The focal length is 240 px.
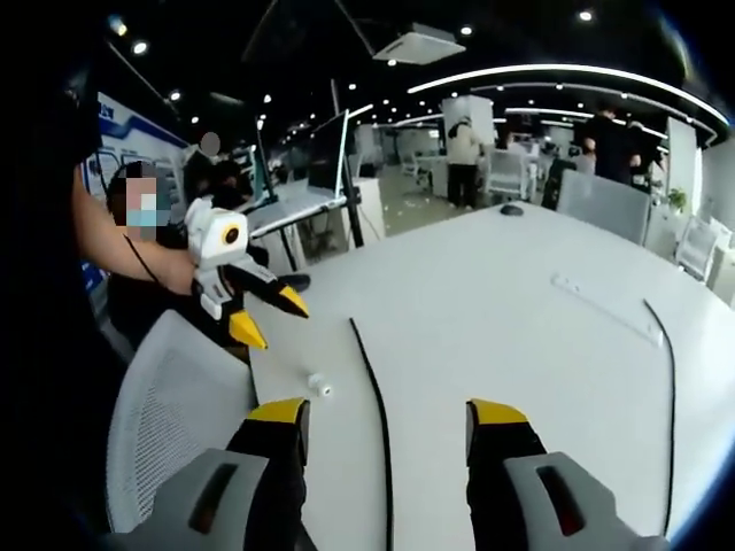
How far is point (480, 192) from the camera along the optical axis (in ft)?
10.407

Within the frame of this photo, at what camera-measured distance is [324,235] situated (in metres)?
2.592

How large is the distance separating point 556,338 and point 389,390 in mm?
270

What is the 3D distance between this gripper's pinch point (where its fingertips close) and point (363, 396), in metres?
0.176

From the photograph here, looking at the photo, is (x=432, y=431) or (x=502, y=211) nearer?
(x=432, y=431)

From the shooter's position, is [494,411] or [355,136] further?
[355,136]

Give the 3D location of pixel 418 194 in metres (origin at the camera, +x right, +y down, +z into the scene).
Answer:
(0.794, -1.777, 4.489)

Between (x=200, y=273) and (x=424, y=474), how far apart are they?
337mm

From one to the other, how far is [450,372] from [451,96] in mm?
5636

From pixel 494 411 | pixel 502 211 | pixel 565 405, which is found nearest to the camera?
pixel 494 411

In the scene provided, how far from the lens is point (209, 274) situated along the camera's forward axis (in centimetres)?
24.6

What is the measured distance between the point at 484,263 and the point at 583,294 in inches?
9.75

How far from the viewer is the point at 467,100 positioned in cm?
370.6

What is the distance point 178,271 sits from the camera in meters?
0.237

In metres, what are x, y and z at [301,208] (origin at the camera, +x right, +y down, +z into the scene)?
(-0.197, -0.197, 0.579)

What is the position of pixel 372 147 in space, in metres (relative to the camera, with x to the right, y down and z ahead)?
(-0.121, -3.046, 4.758)

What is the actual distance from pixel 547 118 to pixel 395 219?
375.7 cm

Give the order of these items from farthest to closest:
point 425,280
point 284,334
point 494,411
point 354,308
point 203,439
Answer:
1. point 425,280
2. point 354,308
3. point 284,334
4. point 203,439
5. point 494,411

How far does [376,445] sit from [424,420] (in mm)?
62

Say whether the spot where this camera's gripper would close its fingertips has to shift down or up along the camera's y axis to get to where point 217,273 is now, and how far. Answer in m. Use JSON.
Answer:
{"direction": "up", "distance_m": 0.076}

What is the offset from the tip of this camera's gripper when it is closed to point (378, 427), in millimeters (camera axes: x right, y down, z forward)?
(-4, 100, 116)

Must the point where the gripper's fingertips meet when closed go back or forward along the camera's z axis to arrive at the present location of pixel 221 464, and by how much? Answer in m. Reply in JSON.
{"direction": "back", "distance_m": 0.079}

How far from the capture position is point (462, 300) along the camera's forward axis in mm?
420

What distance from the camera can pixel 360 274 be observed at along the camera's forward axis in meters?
0.545

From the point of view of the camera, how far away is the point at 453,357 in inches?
12.42

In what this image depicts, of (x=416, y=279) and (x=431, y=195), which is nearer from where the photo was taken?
(x=416, y=279)

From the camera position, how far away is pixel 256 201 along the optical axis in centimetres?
127.4
